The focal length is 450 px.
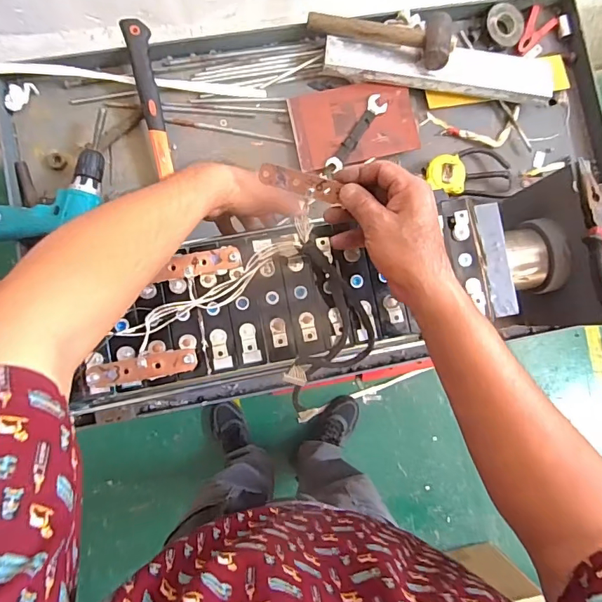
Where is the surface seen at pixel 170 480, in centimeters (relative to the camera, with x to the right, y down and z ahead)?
(-40.7, 56.0, 139.5)

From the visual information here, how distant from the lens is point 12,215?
66.6cm

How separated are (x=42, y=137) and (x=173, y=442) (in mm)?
935

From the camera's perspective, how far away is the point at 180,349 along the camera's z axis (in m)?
0.448

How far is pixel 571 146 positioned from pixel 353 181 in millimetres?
641

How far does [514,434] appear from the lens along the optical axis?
0.346 m

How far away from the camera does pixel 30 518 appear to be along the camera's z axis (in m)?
0.189

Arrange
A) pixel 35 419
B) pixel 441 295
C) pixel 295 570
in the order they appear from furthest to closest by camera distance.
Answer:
pixel 441 295, pixel 295 570, pixel 35 419

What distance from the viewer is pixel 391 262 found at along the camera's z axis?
0.372 m

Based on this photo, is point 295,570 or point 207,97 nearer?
point 295,570

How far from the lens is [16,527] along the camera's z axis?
18.3 centimetres

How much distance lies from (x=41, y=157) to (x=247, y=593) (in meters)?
0.767

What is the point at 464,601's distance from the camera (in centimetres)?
28.7

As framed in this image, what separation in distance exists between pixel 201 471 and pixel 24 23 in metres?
1.370

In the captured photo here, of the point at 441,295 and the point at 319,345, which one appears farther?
the point at 319,345

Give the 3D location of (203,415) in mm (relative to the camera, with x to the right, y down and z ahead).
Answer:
(-300, 351, 1376)

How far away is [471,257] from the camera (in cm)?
48.9

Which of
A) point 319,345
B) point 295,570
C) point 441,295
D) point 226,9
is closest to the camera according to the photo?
point 295,570

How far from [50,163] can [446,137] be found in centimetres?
68.7

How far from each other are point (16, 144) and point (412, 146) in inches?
26.33

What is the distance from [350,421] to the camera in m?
1.391

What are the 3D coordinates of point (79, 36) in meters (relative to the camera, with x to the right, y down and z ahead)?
(-0.631, -0.755, 1.273)

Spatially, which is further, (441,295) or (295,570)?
(441,295)
